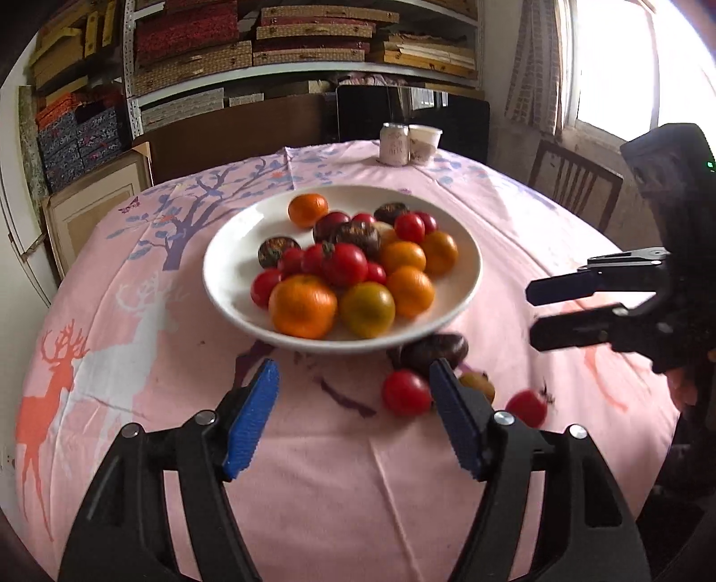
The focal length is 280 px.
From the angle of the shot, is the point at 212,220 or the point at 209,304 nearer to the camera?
the point at 209,304

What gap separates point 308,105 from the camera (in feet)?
3.37

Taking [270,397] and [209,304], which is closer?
[270,397]

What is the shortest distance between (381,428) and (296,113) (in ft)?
4.21

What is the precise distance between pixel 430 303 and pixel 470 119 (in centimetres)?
159.6

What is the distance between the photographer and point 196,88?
2.610ft

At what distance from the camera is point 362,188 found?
341mm

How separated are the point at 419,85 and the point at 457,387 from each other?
161.1 centimetres

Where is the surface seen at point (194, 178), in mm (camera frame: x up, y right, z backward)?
(263, -361, -509)

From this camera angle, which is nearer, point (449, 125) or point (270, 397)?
point (270, 397)

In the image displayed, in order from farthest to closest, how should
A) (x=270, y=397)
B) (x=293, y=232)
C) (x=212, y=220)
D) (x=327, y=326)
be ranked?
(x=212, y=220) → (x=293, y=232) → (x=327, y=326) → (x=270, y=397)

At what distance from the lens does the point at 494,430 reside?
0.226 ft

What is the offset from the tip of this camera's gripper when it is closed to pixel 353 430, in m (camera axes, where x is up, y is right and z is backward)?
(-0.047, 0.000, -0.022)

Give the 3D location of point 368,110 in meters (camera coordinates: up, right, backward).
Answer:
(0.850, 0.067, -1.069)

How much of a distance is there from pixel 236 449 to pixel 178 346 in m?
0.17

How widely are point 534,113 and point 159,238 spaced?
169.5 centimetres

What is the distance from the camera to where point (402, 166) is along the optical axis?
0.54 m

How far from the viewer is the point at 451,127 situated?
126.1 centimetres

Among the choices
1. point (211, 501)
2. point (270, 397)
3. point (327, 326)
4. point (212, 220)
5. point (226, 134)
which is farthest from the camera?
point (226, 134)

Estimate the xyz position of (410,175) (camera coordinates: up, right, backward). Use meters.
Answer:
(0.233, 0.110, -0.496)

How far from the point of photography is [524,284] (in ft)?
0.83

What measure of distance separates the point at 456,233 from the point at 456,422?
0.23 meters

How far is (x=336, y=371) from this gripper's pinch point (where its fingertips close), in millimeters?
58

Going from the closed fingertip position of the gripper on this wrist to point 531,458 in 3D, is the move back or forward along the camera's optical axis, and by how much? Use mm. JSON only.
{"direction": "back", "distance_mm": 78}

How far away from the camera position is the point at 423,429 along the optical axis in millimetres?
151

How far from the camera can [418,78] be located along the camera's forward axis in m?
1.18

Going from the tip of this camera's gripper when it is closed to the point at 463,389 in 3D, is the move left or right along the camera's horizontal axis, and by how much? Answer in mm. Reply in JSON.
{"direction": "right", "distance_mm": 40}
